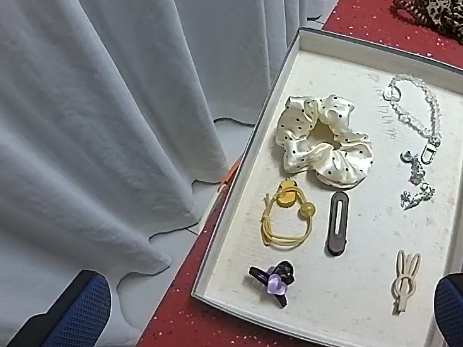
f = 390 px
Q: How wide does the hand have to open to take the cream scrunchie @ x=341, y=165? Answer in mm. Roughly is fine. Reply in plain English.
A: From the image, the width of the cream scrunchie @ x=341, y=165 is estimated at 91 millimeters.
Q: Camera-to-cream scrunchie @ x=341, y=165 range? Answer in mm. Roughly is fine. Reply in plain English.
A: The photo places the cream scrunchie @ x=341, y=165 at a depth of 341 millimeters.
